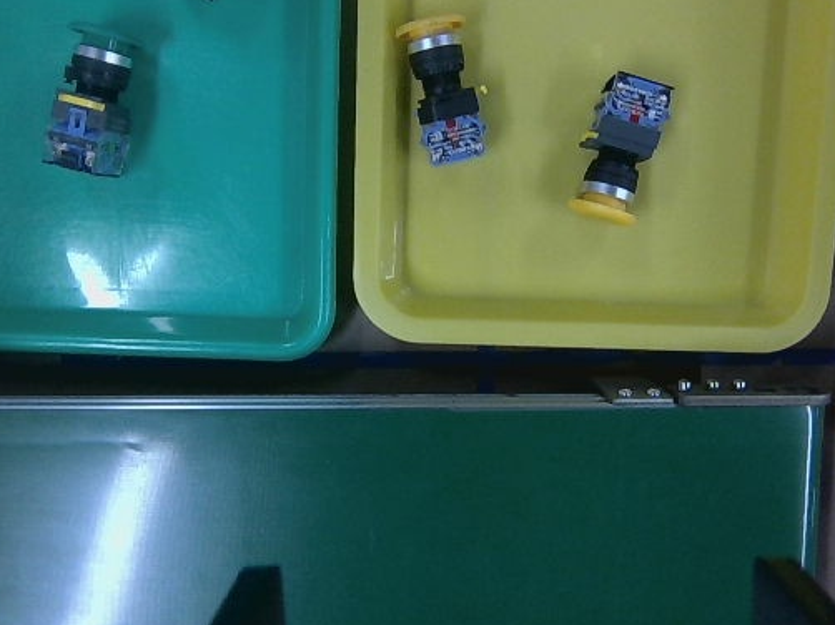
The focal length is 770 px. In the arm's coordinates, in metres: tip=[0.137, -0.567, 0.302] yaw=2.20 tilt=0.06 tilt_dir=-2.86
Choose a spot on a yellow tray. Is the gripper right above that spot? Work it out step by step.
Yellow tray: at (721, 0)
Going straight down, the gripper lands at: (468, 369)
Offset right in the image ≈ 0.145 m
Offset up in the image ≈ 0.207 m
Image right, in the arm's axes = (cos(yaw), sin(yaw)) = (cos(2.20), sin(2.20)) = (-0.589, 0.808)
Image up, in the arm's axes = (-sin(yaw), cos(yaw)) = (-0.808, -0.589)
Move = offset right × image right + offset up × image up = 0.145 × (-0.589, 0.808) + 0.207 × (-0.808, -0.589) = (-0.253, -0.005) m
Target = tip + move = (0.137, -0.567) + (-0.253, -0.005) = (-0.116, -0.572) m
Length of the move = √((-0.253)² + (-0.005)²) = 0.253 m
Lined up (within 0.02 m)? 0.253 ≥ 0.02, so no
